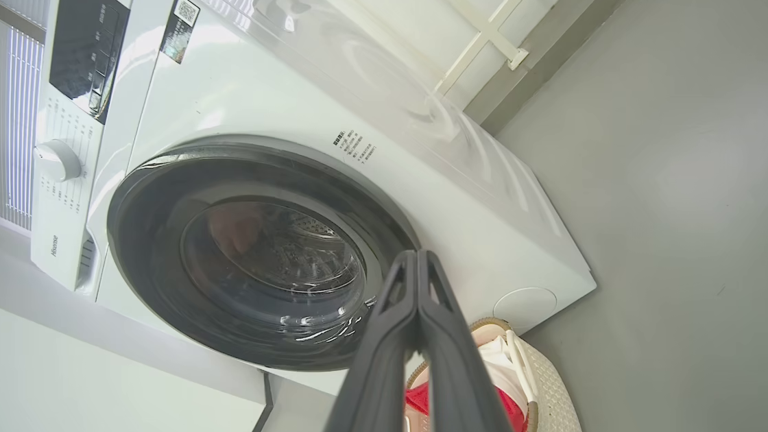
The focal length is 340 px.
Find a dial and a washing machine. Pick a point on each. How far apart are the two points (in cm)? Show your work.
Dial: pixel (57, 162), depth ≈ 41.0 cm
Washing machine: pixel (256, 159), depth ≈ 37.4 cm
Offset in the image plane ≈ 27.5 cm
Depth offset = 41.0 - 37.4 = 3.6 cm
Total distance = sqrt(offset in the image plane^2 + depth offset^2) = sqrt(27.5^2 + 3.6^2) = 27.7 cm
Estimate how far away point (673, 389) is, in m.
0.410
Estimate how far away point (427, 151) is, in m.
0.447
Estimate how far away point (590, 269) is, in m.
0.602
